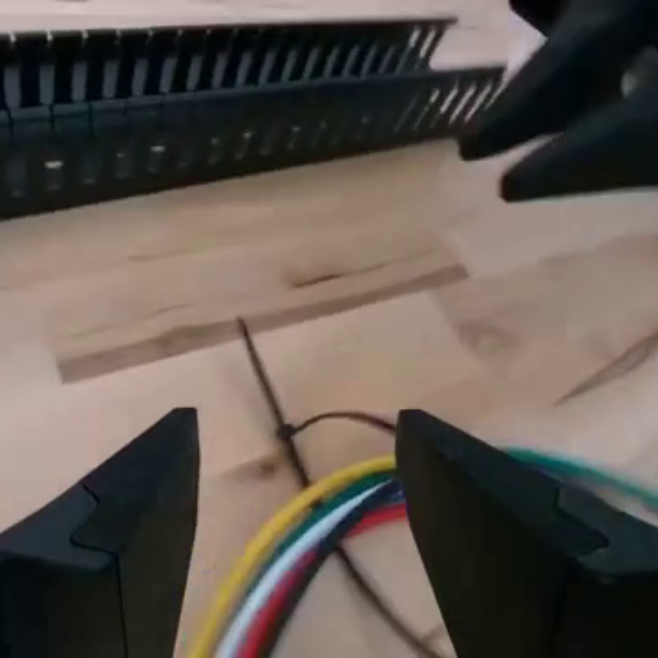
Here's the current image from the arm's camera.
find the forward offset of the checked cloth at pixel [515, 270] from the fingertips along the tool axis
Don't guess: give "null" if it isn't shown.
null
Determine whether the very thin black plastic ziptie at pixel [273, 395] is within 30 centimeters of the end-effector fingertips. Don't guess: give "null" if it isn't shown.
yes
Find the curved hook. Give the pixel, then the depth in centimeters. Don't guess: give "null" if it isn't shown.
null
